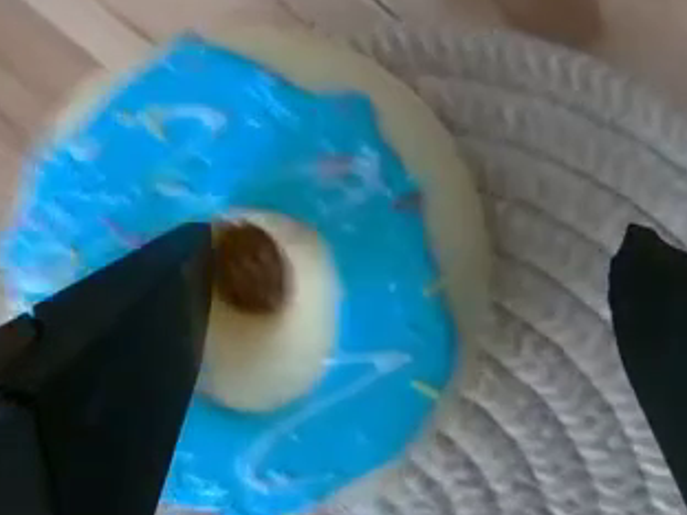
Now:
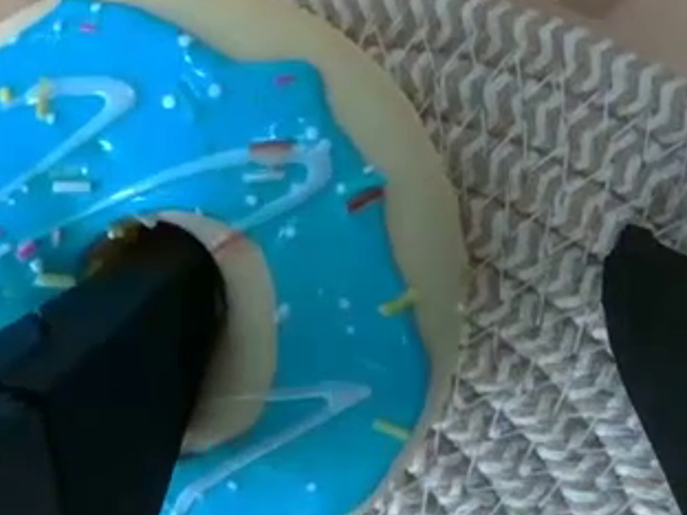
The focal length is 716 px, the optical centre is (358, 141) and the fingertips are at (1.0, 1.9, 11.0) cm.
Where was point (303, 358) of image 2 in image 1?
[358, 330]
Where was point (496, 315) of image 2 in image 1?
[517, 299]
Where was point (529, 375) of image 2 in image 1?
[548, 350]
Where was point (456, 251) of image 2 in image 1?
[482, 245]
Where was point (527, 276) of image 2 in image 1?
[542, 264]
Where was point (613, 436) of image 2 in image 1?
[619, 403]
